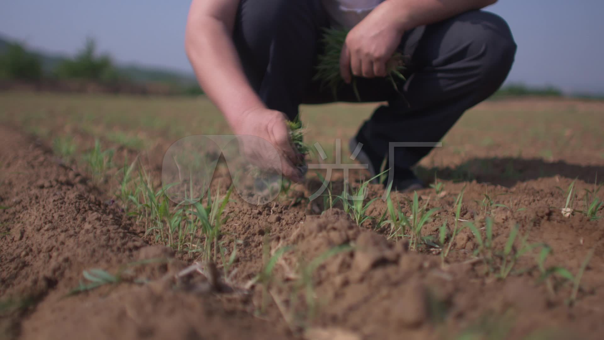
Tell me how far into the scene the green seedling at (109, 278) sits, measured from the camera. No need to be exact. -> Approx. 0.52 m
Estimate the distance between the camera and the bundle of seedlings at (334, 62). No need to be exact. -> Approx. 0.95 m
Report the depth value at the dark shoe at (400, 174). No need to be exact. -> Approx. 0.98 m
